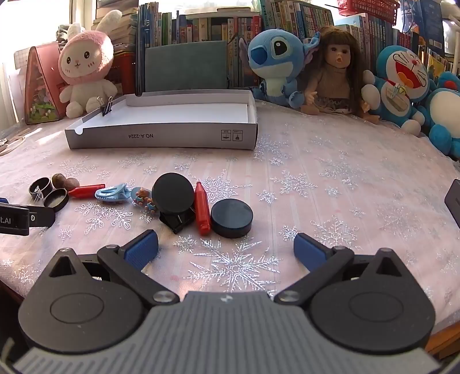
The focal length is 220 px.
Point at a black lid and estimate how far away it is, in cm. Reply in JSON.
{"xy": [232, 216], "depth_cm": 16.3}
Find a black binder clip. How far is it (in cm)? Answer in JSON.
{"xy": [106, 108], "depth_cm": 37.1}
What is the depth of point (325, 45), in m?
0.376
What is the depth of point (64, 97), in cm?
42.4
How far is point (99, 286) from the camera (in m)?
0.053
